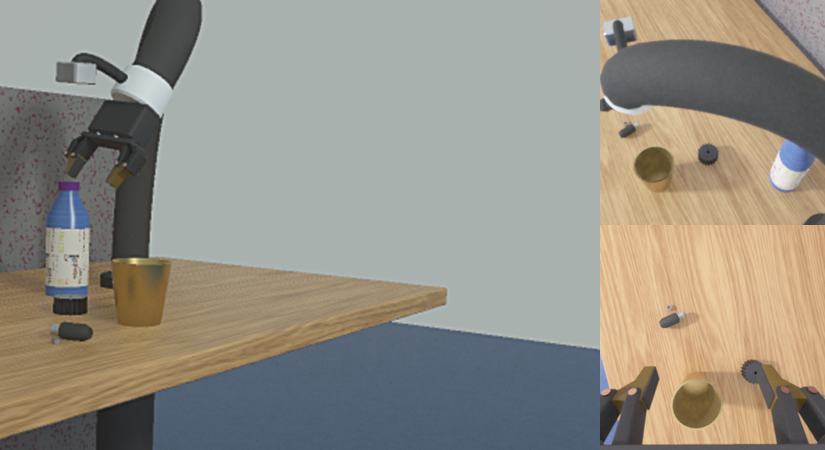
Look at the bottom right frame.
Operator: What's the camera depth reading for the cup at pixel x=696, y=402? A rough figure will do. Don't use digits.
Robot: two hundred sixty-one millimetres
Operator: How far from the camera would you say the plug at pixel x=671, y=319 is? A rough figure will do. Don't use digits.
Robot: two hundred fifty millimetres
Operator: Say the depth of the nut at pixel x=667, y=306. A rough figure will do. Don't use digits.
Robot: two hundred sixty-four millimetres
